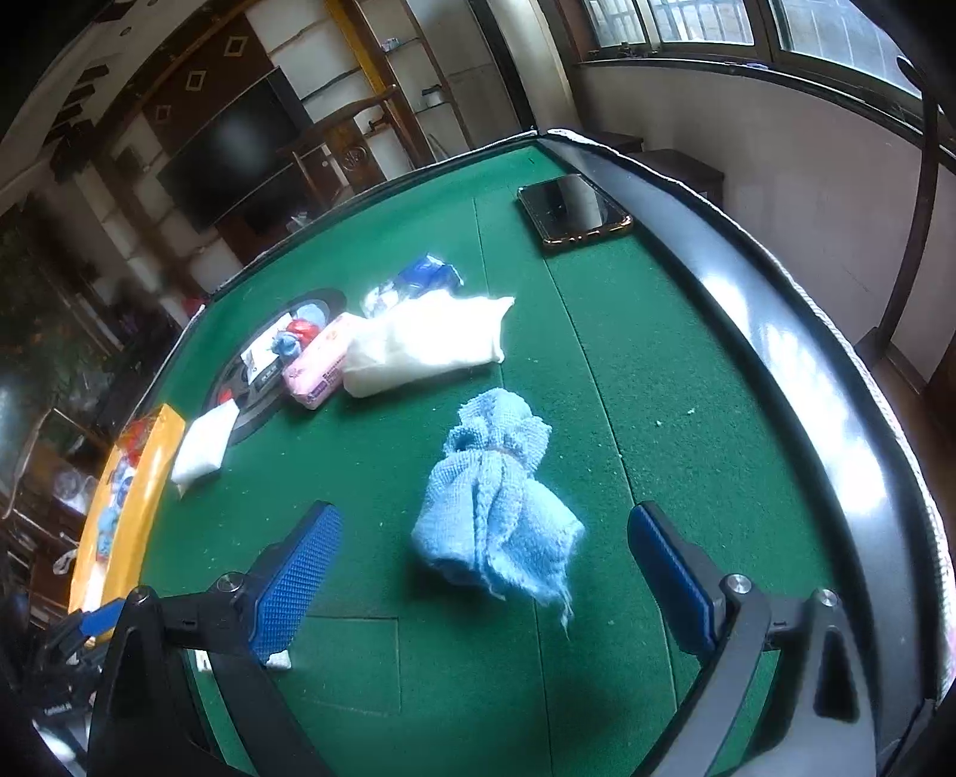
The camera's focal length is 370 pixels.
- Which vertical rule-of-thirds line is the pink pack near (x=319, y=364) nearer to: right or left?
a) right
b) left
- b) left
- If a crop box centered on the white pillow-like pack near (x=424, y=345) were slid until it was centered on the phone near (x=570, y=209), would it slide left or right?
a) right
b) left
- a) right
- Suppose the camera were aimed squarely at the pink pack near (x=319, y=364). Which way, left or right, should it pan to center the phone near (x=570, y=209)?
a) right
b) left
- a) right
